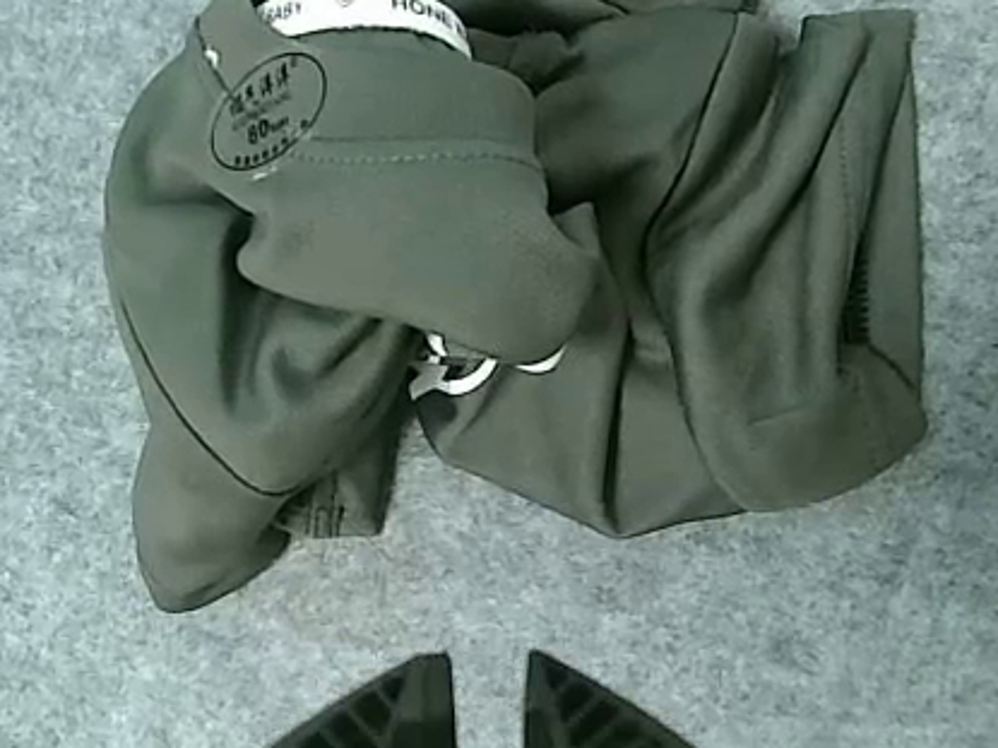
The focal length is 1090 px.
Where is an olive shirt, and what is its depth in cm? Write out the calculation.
Location: (657, 193)
Opposite edges: (111, 280), (916, 193)
Size in pixels = √((916 - 111)² + (280 - 193)²) = 810 px
Actual size ≈ 15.8 cm
Depth = focal length · actual size / size in pixels = 1090 · 15.8 / 810 = 21.3 cm
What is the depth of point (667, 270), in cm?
21.5
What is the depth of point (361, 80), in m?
0.185
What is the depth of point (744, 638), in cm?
23.1
